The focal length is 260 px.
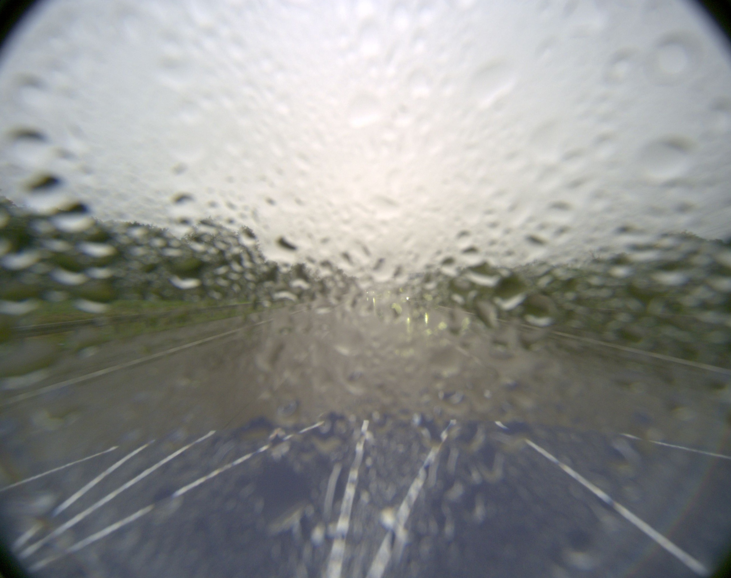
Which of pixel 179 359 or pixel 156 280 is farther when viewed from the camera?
pixel 156 280

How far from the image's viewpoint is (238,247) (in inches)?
2103

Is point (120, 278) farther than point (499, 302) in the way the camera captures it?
Yes

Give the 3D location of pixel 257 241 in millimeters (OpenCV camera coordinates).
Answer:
(-24279, -11202, 57061)

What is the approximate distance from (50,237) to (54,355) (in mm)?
66441

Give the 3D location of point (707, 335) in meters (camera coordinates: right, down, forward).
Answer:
(6.98, 0.89, 5.26)

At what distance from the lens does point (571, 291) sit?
1080 cm

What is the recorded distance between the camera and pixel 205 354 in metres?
7.27

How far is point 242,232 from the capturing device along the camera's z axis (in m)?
55.4

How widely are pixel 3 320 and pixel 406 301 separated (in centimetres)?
2256

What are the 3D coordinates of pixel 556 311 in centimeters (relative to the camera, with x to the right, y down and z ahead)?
(696, 71, 942)

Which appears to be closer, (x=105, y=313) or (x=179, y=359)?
(x=179, y=359)

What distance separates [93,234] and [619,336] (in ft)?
278

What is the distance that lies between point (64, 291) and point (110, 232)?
17.9 metres

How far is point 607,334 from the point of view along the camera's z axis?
7438 mm

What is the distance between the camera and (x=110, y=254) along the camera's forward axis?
60250 millimetres

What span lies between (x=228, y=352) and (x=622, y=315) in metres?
11.1

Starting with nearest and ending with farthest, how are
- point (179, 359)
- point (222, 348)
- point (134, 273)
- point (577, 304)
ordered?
point (179, 359)
point (222, 348)
point (577, 304)
point (134, 273)

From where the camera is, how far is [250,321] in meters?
14.6

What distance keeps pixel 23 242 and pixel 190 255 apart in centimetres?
2303

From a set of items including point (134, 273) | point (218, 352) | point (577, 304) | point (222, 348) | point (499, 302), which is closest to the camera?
point (218, 352)

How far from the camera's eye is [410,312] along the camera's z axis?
77.6ft

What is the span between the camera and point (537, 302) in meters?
13.3
